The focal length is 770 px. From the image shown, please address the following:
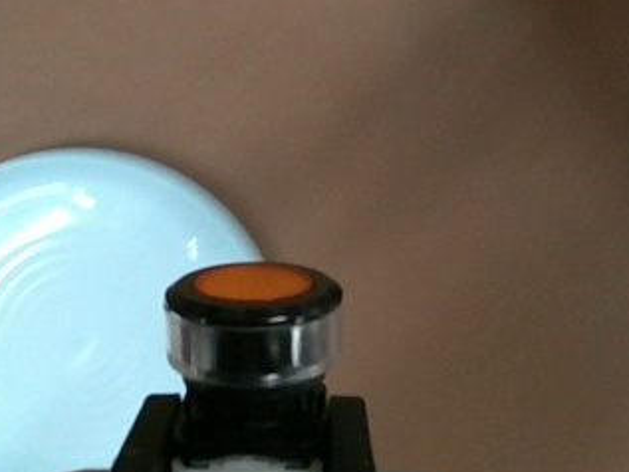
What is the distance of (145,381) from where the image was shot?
37.3cm

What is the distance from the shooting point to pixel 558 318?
0.408m

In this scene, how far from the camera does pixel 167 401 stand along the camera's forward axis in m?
0.161

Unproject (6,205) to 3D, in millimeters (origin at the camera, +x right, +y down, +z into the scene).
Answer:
(-140, -14, 348)

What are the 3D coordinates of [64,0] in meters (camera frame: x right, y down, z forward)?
(-0.117, -0.110, 0.348)

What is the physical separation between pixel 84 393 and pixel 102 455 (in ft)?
0.103

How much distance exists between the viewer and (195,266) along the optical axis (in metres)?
0.367

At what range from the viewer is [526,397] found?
0.411 metres

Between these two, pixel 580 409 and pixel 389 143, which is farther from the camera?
pixel 580 409

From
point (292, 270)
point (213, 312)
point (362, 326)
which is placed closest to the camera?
point (213, 312)

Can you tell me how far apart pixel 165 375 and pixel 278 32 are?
174 mm

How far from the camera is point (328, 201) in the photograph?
38.1 centimetres

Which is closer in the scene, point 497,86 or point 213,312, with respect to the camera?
point 213,312

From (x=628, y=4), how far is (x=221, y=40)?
0.210 m

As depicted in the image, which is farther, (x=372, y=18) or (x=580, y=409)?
(x=580, y=409)

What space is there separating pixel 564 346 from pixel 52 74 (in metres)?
0.292

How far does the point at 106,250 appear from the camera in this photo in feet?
1.183

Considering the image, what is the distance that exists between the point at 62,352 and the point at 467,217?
0.208 meters

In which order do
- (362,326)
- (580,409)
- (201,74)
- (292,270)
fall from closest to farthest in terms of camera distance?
(292,270)
(201,74)
(362,326)
(580,409)

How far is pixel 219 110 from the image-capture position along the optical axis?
366 mm

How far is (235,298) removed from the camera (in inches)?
5.67

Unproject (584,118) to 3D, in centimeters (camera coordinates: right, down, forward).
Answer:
(13.9, -6.1, 39.5)

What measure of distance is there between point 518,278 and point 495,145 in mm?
70
